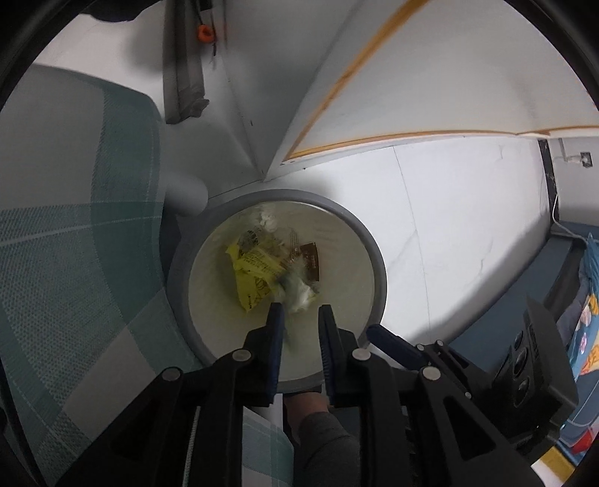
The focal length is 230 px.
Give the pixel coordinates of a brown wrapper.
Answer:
[310, 258]

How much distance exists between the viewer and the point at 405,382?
6.3 cm

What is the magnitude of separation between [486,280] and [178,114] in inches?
37.89

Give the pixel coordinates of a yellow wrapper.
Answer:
[251, 273]

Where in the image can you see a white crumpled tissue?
(299, 292)

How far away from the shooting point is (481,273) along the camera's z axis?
1.869 ft

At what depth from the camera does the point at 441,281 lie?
0.528m

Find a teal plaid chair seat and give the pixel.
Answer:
(75, 232)

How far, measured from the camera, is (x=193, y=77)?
1.061ft

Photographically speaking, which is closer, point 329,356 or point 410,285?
point 329,356

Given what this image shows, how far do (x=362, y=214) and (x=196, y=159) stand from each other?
0.337 meters

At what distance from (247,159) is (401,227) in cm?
34.7

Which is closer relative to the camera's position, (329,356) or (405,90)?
(329,356)

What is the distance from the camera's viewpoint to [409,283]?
1.635 feet

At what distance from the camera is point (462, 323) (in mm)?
580

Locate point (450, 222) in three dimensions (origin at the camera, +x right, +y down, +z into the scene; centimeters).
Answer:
(39.2, -8.6, 50.2)

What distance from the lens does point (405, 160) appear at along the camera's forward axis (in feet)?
1.452

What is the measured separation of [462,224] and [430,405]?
0.636m

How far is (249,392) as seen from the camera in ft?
0.202

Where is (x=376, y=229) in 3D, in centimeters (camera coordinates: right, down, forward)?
(15.9, -5.4, 45.2)
